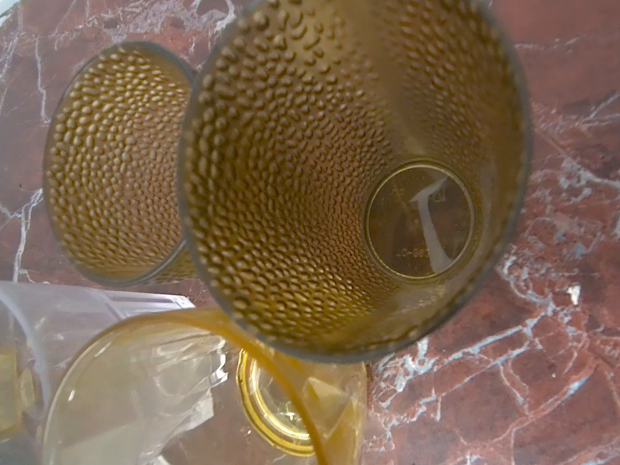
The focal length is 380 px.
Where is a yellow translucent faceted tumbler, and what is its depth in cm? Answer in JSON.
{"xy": [114, 134], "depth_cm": 14.2}
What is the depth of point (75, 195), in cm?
13.9
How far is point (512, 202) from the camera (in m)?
0.066
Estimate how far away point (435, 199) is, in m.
0.167
